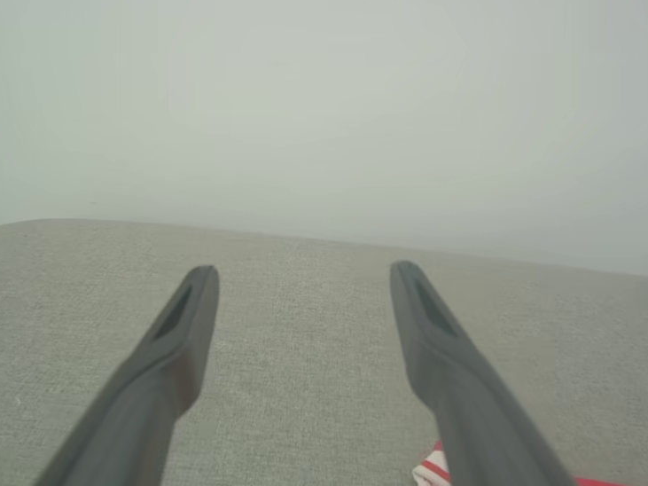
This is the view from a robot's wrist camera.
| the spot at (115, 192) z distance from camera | 68.0 cm |
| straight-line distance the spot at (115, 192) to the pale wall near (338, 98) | 37.5 cm |
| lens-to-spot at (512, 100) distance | 57.7 cm |
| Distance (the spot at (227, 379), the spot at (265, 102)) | 42.1 cm |
